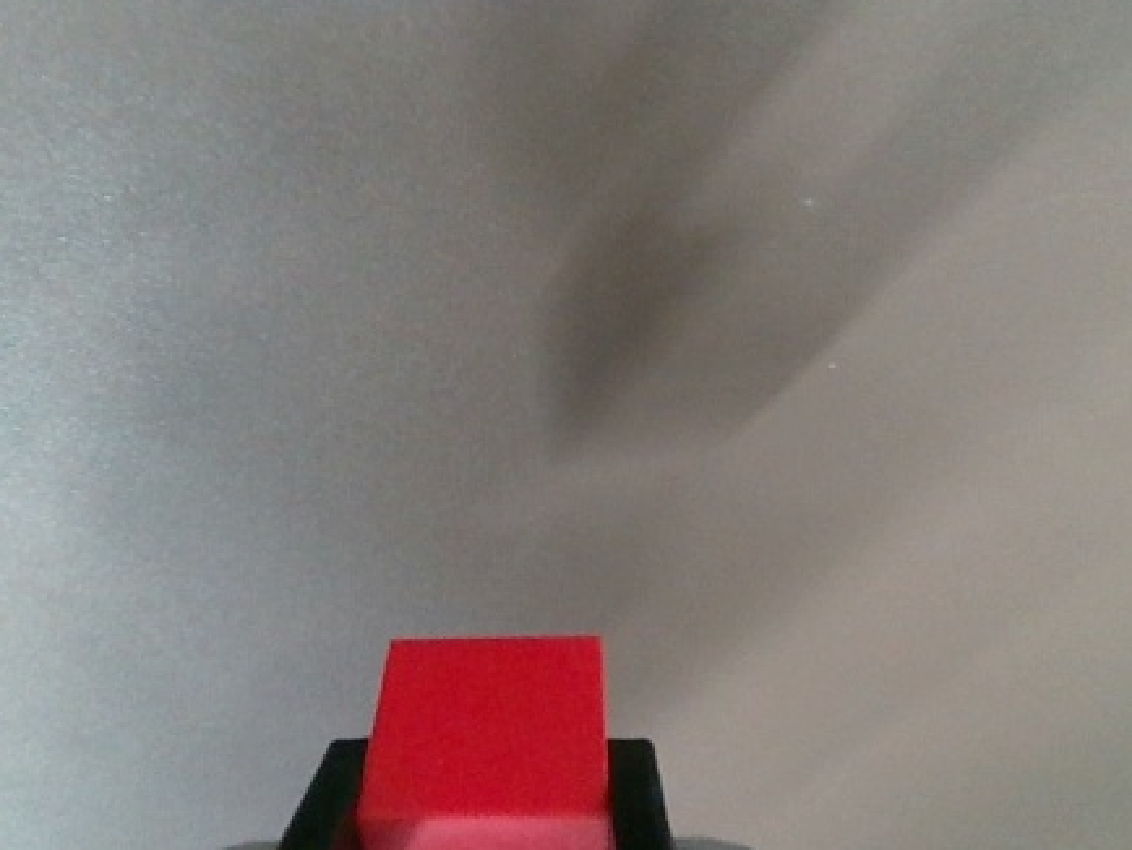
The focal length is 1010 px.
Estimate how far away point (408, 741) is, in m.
0.147
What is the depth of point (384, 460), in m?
0.210
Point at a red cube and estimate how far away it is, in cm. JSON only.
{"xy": [491, 765], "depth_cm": 14.4}
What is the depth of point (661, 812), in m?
0.134
